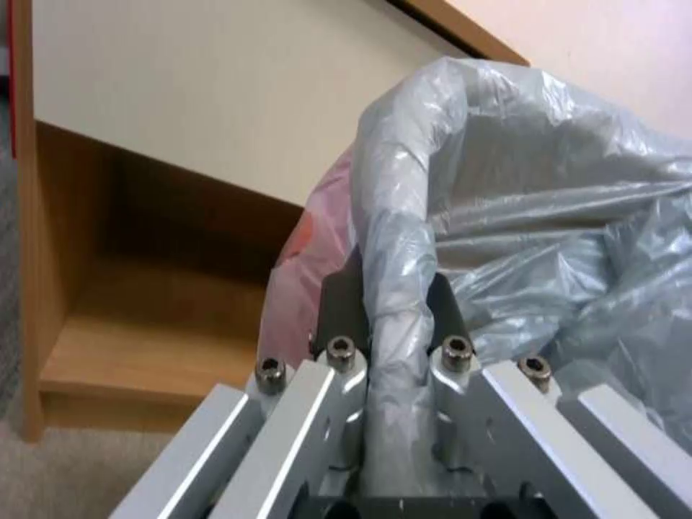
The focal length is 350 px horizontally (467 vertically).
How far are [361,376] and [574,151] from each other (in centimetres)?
11.4

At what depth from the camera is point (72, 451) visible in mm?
377

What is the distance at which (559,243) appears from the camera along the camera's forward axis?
163 mm

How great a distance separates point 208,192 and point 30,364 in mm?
306

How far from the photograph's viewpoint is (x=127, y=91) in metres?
0.254

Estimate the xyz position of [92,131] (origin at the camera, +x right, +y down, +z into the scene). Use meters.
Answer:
(-0.189, -0.071, 0.259)

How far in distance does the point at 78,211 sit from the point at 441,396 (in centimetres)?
42.6

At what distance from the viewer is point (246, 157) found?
0.296 meters

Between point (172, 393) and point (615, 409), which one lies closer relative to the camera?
point (615, 409)

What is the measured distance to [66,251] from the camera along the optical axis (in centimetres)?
36.0

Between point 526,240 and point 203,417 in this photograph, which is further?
point 526,240

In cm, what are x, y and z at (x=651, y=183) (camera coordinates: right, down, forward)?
(12.8, -2.4, 14.9)

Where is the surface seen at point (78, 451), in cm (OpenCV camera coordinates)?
(-29.3, 15.6, 37.9)

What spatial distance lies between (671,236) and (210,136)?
0.949 feet

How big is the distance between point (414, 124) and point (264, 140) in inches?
8.12

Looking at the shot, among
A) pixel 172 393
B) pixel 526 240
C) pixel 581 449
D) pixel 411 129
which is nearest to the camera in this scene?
pixel 581 449

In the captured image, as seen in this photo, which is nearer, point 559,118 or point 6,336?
point 559,118

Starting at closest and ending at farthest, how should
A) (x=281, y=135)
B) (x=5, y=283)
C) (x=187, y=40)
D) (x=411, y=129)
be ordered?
1. (x=411, y=129)
2. (x=187, y=40)
3. (x=281, y=135)
4. (x=5, y=283)

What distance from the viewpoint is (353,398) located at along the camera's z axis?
9.0cm

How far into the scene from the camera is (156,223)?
57.6cm

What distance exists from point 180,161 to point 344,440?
0.253 metres

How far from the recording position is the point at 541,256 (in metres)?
0.164

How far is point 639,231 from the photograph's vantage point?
0.155 metres
